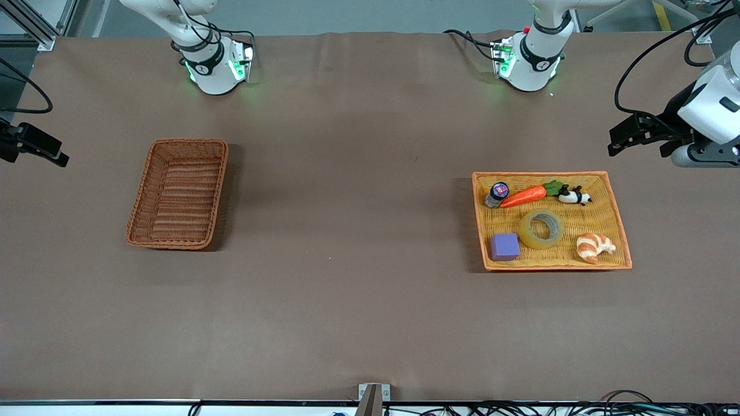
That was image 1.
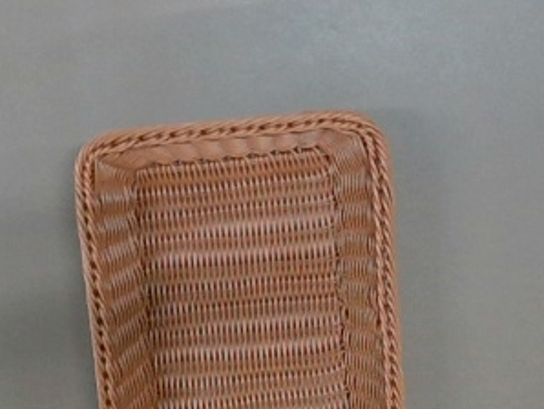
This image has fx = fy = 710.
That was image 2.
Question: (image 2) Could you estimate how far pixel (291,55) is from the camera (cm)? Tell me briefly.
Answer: Estimated at 58.8 cm.

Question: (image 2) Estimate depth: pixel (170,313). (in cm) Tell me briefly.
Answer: The depth is 61.8 cm.

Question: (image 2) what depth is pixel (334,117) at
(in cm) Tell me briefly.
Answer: Looks like 54.6 cm.

